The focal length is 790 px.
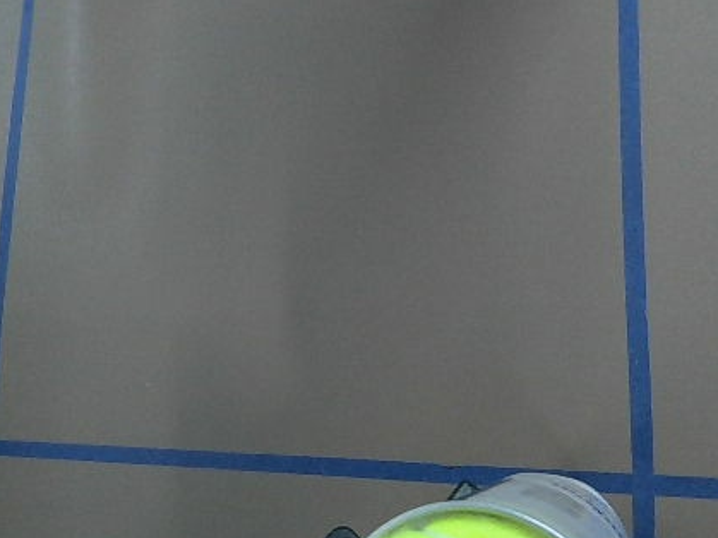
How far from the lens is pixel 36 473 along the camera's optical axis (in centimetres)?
48.9

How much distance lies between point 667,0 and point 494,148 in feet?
0.381

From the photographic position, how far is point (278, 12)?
1.628ft

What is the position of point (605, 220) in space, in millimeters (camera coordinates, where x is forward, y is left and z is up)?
(411, -127, 25)

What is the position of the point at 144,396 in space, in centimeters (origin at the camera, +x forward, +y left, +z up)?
(47.5, 13.0, -7.8)

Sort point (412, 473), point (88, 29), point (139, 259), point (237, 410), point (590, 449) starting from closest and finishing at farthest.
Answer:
point (590, 449) < point (412, 473) < point (237, 410) < point (139, 259) < point (88, 29)

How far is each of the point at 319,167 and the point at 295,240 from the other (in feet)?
0.150

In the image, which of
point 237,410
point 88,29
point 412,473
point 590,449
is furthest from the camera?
point 88,29

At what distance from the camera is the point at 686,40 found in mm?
416

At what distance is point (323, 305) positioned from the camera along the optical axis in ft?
1.478

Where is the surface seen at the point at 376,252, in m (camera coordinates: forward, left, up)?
(0.447, -0.010, 0.009)

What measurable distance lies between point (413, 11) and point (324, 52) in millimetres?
58

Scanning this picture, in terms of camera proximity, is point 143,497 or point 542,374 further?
point 143,497

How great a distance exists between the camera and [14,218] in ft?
1.741

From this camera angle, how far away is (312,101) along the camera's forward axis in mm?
477

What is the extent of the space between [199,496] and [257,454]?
0.044m

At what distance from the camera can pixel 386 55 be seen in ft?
1.535

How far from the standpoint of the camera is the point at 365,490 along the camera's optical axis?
1.386 feet

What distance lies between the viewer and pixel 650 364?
0.391 meters

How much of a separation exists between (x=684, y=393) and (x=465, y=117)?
186mm

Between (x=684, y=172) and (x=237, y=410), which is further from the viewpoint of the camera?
(x=237, y=410)

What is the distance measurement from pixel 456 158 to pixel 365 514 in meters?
0.201

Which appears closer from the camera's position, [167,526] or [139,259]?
[167,526]
